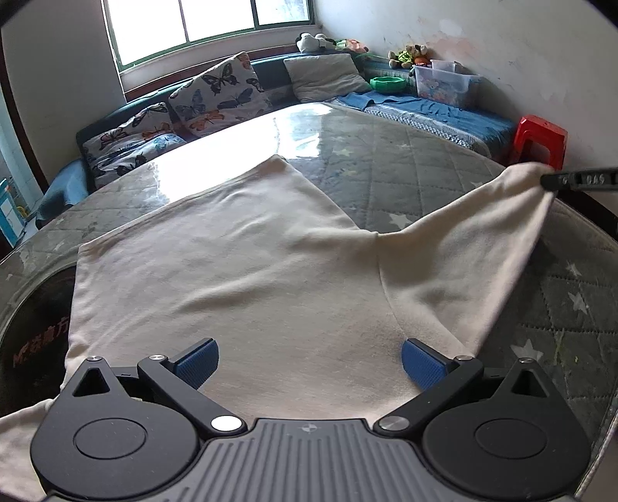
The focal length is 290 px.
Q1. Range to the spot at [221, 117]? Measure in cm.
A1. around 153.9 centimetres

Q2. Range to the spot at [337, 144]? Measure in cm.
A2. around 37.5 centimetres

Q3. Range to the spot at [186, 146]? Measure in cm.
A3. around 46.6 centimetres

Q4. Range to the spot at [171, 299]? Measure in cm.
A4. around 20.2 centimetres

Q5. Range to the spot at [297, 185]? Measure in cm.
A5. around 28.6 centimetres

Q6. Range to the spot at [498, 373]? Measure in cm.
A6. around 8.5 centimetres

